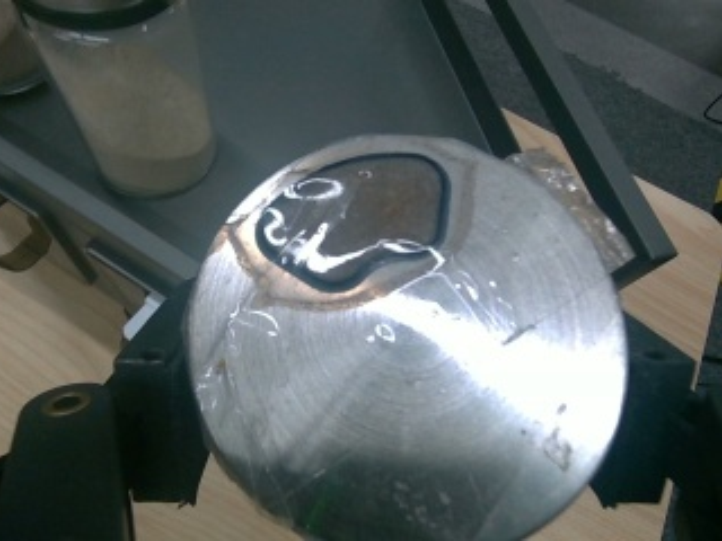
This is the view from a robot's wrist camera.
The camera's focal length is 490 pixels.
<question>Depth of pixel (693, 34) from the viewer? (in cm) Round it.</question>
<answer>165cm</answer>
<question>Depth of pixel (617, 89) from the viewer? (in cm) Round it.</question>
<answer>152cm</answer>
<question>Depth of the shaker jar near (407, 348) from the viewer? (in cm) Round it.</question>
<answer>7cm</answer>
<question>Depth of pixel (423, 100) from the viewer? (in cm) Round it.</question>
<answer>28cm</answer>
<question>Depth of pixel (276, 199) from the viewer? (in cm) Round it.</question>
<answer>8cm</answer>
